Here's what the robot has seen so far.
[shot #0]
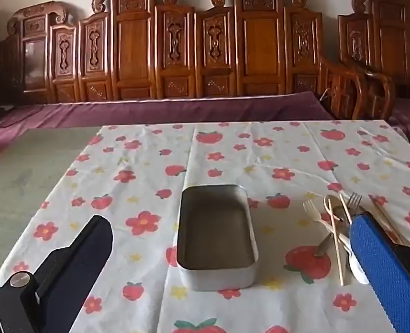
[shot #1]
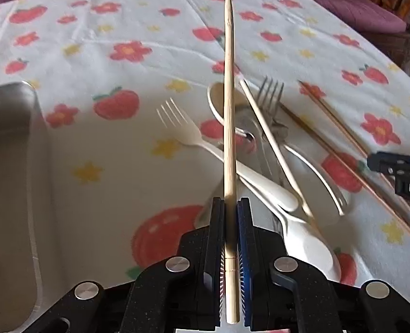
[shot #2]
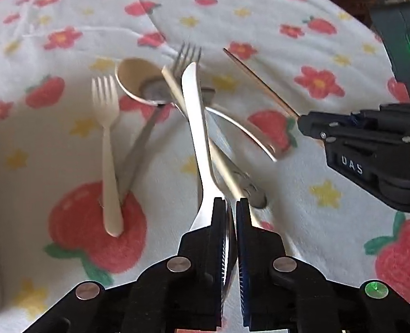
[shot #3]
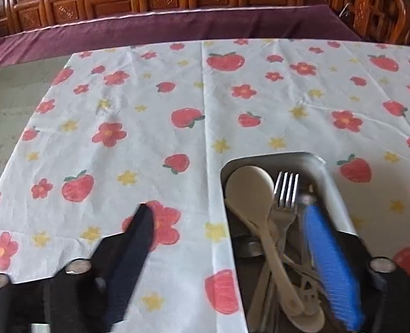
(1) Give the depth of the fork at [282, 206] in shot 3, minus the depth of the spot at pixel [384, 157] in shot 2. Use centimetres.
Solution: 17.3 centimetres
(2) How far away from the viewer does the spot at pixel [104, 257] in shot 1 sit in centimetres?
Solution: 19.5 centimetres
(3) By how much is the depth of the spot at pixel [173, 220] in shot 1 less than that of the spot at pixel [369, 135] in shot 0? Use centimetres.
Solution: 60.0 centimetres
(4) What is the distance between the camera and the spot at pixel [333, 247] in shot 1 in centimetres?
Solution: 21.4 centimetres
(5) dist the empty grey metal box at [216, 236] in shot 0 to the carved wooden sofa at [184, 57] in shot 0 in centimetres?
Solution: 121.8 centimetres
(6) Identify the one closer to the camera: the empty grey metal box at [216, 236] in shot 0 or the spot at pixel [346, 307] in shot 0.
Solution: the spot at pixel [346, 307] in shot 0
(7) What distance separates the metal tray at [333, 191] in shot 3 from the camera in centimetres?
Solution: 29.4 centimetres
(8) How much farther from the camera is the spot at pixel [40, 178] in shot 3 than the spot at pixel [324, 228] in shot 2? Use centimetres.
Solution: 18.2 centimetres
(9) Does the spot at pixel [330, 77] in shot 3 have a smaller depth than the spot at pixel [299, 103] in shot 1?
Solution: no
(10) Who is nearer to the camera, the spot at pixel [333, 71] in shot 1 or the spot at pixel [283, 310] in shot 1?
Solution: the spot at pixel [283, 310] in shot 1
